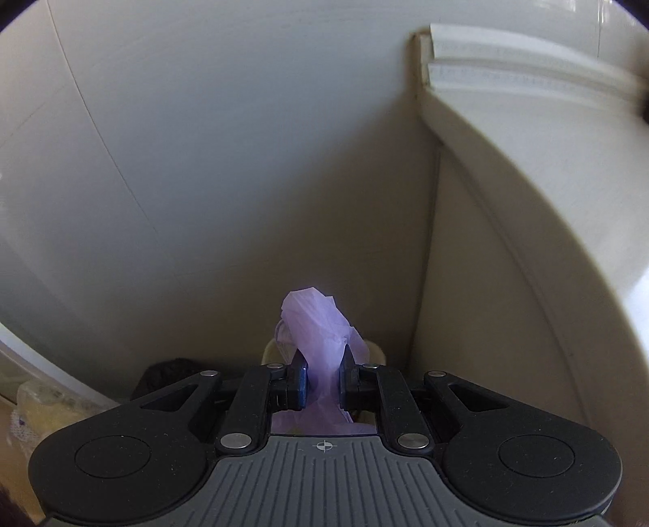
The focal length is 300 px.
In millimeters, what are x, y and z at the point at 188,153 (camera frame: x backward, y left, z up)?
(-278, 141, 133)

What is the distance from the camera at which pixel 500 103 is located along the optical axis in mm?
201

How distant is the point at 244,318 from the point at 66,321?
407 millimetres

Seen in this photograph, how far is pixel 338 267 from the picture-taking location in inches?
17.01

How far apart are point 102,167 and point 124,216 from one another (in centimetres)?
7.5

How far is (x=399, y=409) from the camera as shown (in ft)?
0.224

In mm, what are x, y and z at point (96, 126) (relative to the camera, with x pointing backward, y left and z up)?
(-228, 243, 164)

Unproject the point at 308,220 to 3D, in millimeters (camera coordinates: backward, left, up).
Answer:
(-366, 18, 72)

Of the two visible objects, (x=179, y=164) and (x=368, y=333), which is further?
(x=368, y=333)

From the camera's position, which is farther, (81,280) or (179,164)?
(81,280)

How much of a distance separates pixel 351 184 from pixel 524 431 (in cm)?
31.4

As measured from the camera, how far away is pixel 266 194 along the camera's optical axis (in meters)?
0.334

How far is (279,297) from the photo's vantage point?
47.3cm

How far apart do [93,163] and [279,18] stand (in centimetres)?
25.4

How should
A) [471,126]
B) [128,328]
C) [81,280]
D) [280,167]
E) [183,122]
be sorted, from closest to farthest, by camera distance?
[471,126]
[183,122]
[280,167]
[81,280]
[128,328]

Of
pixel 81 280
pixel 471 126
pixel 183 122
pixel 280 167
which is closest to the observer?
pixel 471 126

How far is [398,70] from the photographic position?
9.08 inches

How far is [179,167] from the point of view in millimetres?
290

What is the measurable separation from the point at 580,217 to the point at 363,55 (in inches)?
8.77

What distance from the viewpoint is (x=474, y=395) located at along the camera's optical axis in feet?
0.243

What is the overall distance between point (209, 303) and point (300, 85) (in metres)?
0.356

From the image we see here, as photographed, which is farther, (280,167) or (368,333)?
(368,333)

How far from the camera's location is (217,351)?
58.3cm
